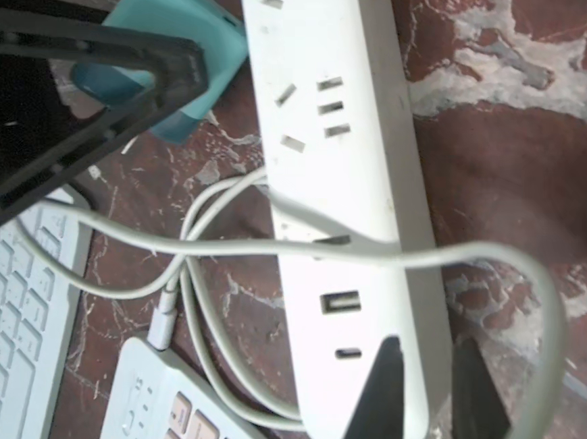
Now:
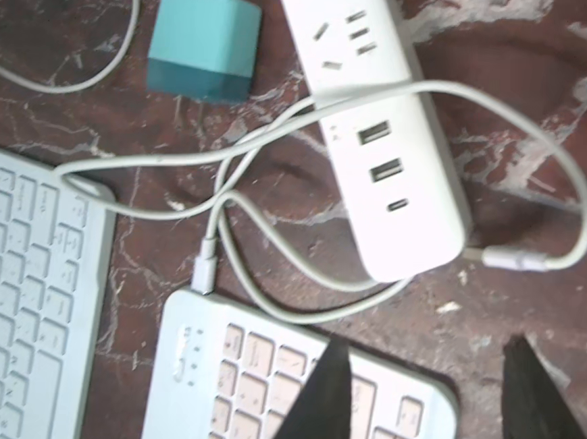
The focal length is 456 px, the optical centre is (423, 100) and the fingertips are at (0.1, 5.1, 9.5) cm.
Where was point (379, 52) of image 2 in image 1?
[353, 139]
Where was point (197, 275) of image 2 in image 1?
[154, 329]
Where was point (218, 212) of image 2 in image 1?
[180, 264]
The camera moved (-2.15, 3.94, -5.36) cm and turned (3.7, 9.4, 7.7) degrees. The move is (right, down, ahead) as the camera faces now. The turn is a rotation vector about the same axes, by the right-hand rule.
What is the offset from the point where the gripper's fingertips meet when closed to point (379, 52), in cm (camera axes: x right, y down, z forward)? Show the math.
In image 1: (353, 139)
Lens distortion: small
Without the rotation = (353, 139) rotated by (-3.7, -9.4, -7.7) degrees = (281, 186)
Shift in y = 186 - 52 = 134 px
Pixels from centre = 186 - 100 = 86 px
Depth = (focal length × move down - pixels from centre × move ahead) / shift = (456 × 3.94 - 86 × (-5.36)) / 134 = (1796.64 - (-460.96)) / 134 = 2257.6 / 134 = 16.8 cm
Right of the camera = (x - centre x) × depth / focal length = (379 - 423) × 16.8 / 456 = -1.6 cm
Down from the camera = (y - centre y) × depth / focal length = (52 - 100) × 16.8 / 456 = -1.8 cm
From the fingertips = (right, down, depth) - fingertips = (-1.6, -1.8, 16.8) - (0.1, 5.1, 9.5) = (-1.7, -6.9, 7.3) cm
Is that point where the fingertips would close? no
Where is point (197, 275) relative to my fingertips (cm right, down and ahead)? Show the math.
In image 1: (154, 329)
Lens distortion: small
Without the rotation = (154, 329) rotated by (-3.7, -9.4, -7.7) degrees = (70, 443)
Shift in y = 443 - 275 = 168 px
Pixels from centre = 443 - 100 = 343 px
Depth = (focal length × move down - pixels from centre × move ahead) / shift = (456 × 3.94 - 343 × (-5.36)) / 168 = (1796.64 - (-1838.48)) / 168 = 3635.12 / 168 = 21.6 cm
Right of the camera ≈ -10.7 cm
Down from the camera ≈ 7.8 cm
From the fingertips = (right, down, depth) - fingertips = (-10.7, 7.8, 21.6) - (0.1, 5.1, 9.5) = (-10.8, 2.7, 12.1) cm
Is that point where the fingertips would close? no
